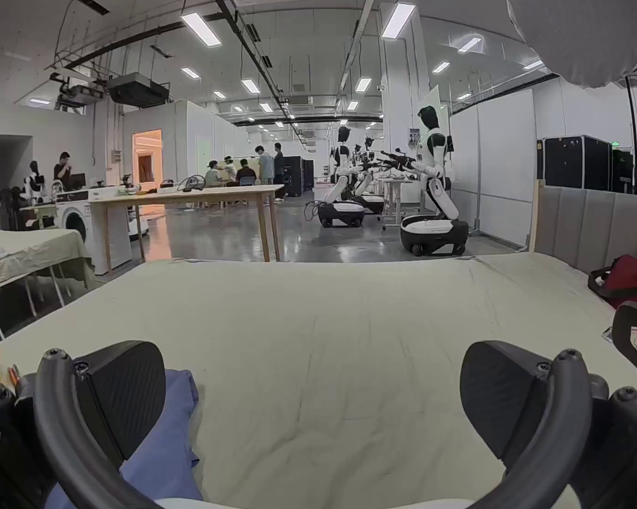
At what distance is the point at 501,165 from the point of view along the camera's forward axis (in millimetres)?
2528

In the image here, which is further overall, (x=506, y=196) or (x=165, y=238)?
(x=165, y=238)

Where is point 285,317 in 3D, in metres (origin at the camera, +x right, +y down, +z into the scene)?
(-0.091, 0.179, 0.730)

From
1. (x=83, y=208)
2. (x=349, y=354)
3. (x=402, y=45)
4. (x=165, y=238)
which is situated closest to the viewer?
(x=349, y=354)

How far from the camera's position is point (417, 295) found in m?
0.821

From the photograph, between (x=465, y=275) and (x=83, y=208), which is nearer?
(x=465, y=275)

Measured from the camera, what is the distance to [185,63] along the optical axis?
239.97 inches

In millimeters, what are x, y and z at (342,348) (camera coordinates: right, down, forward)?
(54, 218, 586)

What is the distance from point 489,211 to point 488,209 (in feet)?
0.092

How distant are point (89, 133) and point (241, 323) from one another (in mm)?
8181

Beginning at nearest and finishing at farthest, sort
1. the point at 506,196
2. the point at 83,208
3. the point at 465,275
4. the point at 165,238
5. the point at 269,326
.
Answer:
1. the point at 269,326
2. the point at 465,275
3. the point at 83,208
4. the point at 506,196
5. the point at 165,238

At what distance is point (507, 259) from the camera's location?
1056 mm

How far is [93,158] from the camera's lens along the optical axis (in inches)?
206.28

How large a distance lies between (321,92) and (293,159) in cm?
278.4

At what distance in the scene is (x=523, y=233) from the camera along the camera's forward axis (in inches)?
92.00

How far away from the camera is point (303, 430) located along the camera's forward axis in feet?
1.209

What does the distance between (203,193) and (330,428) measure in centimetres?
181.8

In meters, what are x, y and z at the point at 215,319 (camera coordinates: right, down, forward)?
(-0.290, 0.192, 0.705)

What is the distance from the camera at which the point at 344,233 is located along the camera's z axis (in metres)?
3.740

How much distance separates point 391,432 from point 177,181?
7419 millimetres

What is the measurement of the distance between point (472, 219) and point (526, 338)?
3.291m

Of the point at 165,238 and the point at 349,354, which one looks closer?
the point at 349,354

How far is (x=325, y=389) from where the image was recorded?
0.462 meters
